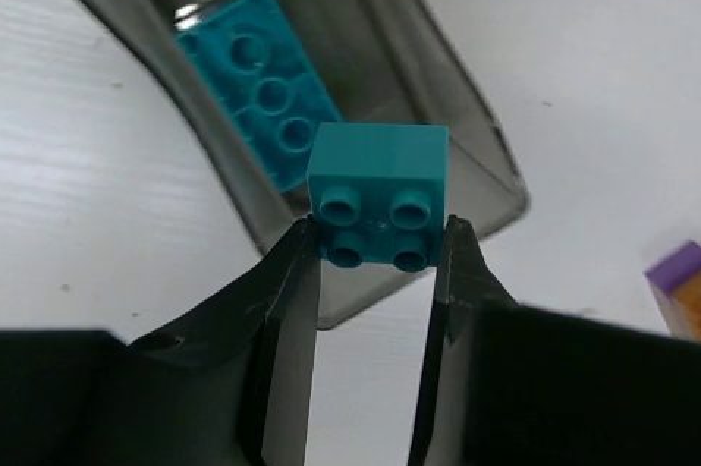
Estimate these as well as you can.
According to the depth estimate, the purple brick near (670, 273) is 299 millimeters from the camera.
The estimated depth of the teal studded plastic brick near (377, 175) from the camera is 128 millimeters.
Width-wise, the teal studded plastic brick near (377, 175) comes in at 30 millimeters.
